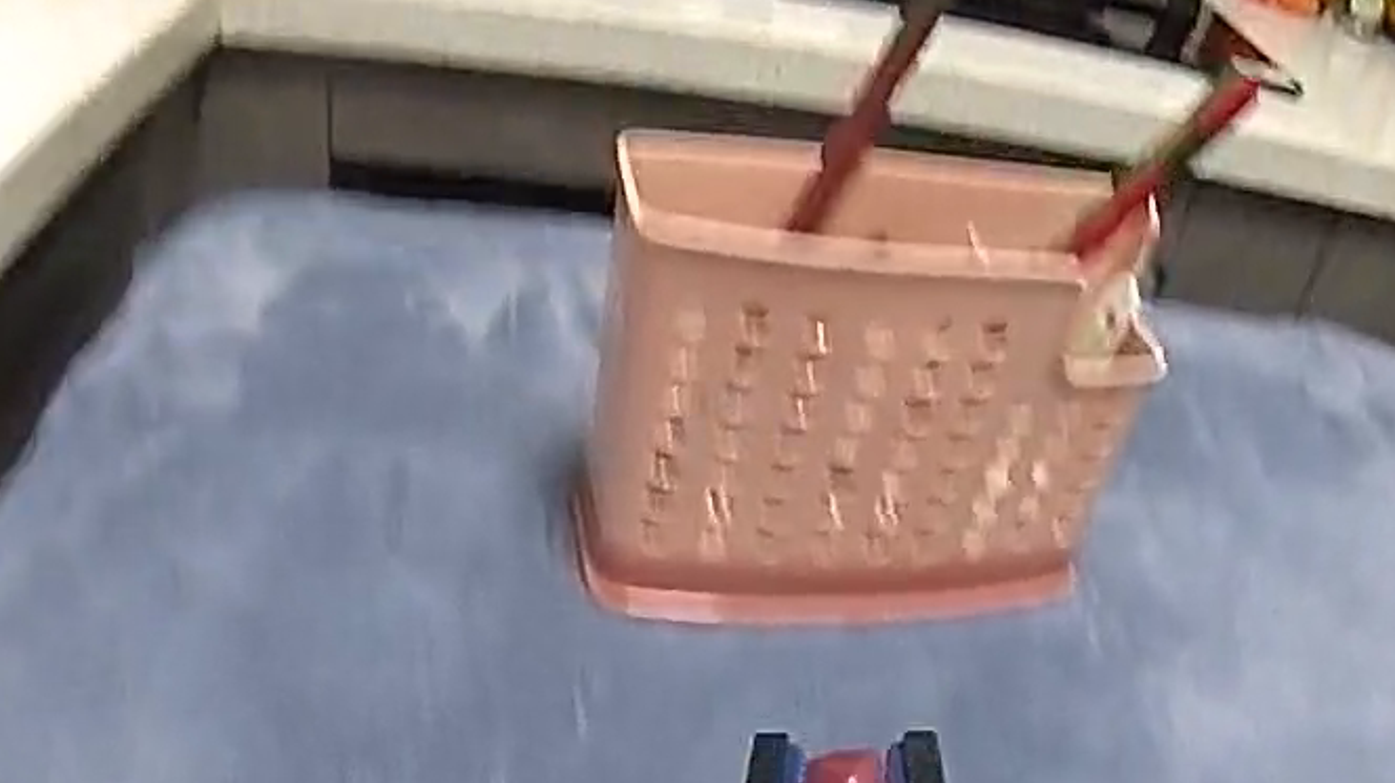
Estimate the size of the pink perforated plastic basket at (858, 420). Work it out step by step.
Physical size ≈ 16.2 cm
Edges: (853, 620), (900, 152)
Apparent size = √((900 - 853)² + (620 - 152)²) = 470 px
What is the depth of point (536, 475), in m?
0.48
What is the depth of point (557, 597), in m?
0.43
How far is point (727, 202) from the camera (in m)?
0.41
